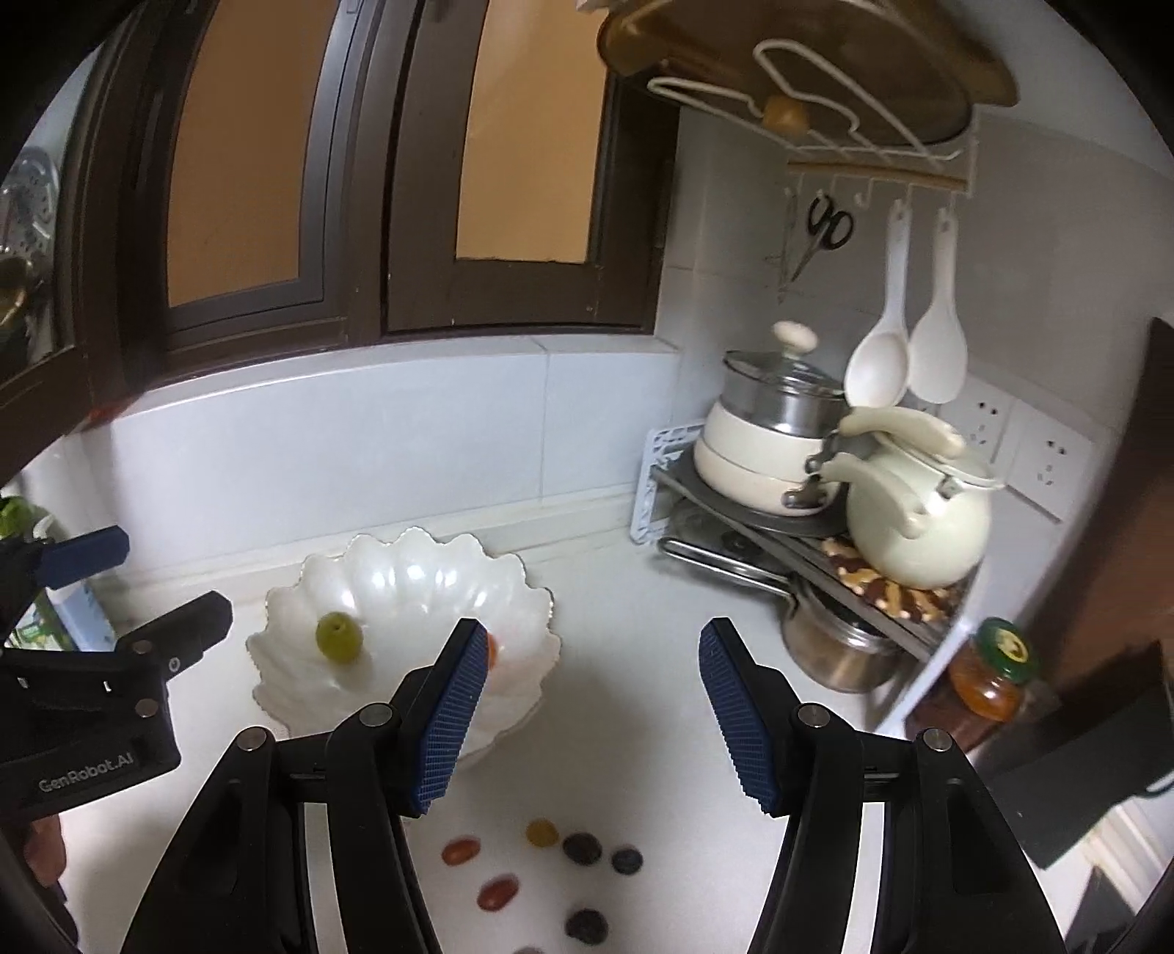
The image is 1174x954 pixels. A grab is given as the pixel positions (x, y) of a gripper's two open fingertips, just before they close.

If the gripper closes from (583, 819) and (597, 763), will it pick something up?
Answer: No

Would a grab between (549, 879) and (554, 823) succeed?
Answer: No

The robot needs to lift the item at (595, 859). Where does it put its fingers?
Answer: [[582, 826], [582, 876]]

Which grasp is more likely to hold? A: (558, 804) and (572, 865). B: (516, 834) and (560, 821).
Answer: B

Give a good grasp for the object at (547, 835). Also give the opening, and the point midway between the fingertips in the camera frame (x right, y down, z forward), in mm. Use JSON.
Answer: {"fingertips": [[514, 853], [571, 819]], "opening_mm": 52, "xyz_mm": [-38, 244, 266]}

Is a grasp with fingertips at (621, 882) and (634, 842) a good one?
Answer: Yes

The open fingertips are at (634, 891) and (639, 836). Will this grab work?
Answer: Yes

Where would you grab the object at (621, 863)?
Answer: [[623, 885], [632, 840]]

